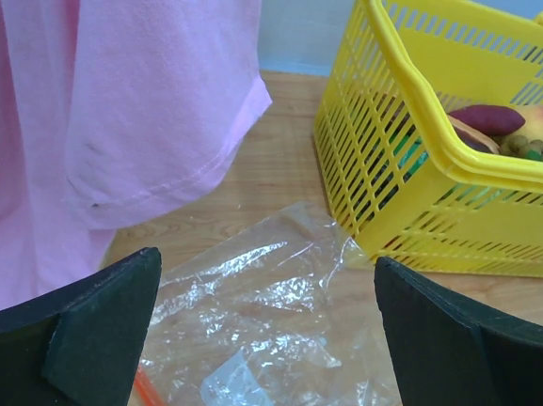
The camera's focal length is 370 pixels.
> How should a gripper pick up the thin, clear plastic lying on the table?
Pinch a raised fold gently
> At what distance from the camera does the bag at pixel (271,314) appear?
402 millimetres
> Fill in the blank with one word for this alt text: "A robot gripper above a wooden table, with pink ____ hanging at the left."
Fabric
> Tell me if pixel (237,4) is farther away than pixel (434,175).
no
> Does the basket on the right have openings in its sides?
Yes, its sides are full of slots.
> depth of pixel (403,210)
337 millimetres
